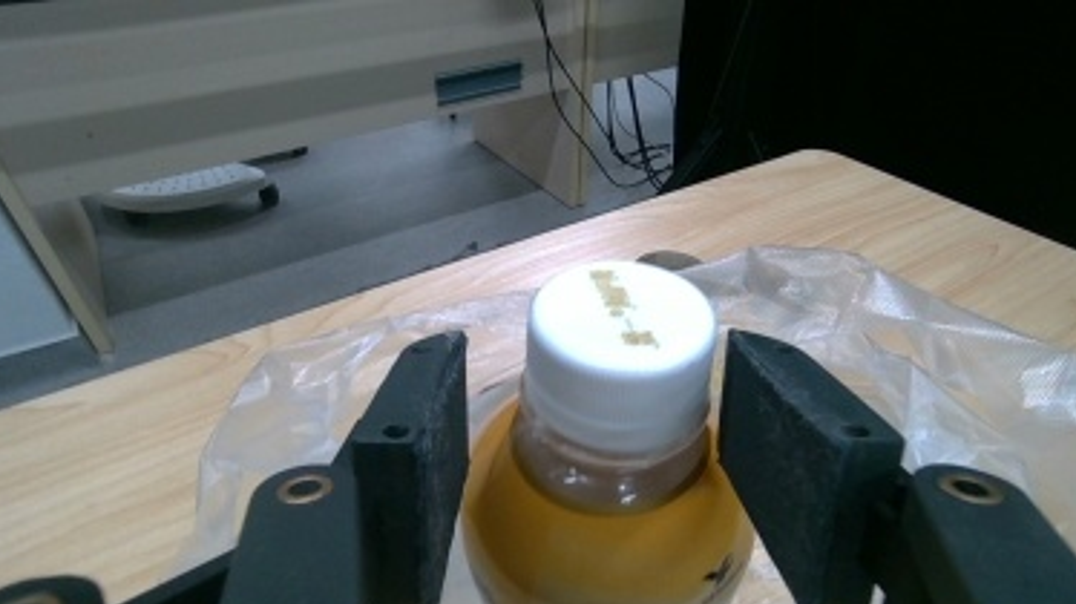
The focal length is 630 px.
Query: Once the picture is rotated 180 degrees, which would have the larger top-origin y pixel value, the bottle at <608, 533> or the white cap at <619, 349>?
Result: the white cap
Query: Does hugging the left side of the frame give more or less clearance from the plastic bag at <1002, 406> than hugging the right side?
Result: more
